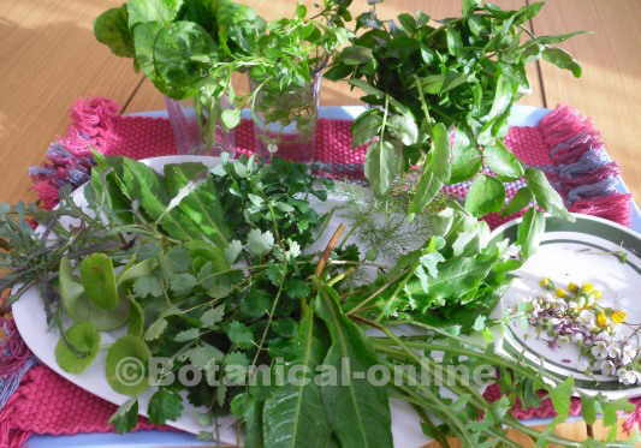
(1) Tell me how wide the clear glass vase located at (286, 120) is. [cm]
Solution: 6.6 cm
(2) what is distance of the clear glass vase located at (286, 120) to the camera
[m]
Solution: 0.817 m
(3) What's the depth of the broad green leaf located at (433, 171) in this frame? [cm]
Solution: 66.4 cm
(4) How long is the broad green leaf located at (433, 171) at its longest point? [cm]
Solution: 6.8 cm
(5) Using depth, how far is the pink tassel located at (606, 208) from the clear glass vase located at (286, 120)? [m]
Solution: 0.330 m
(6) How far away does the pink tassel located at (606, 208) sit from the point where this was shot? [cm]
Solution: 85.3 cm
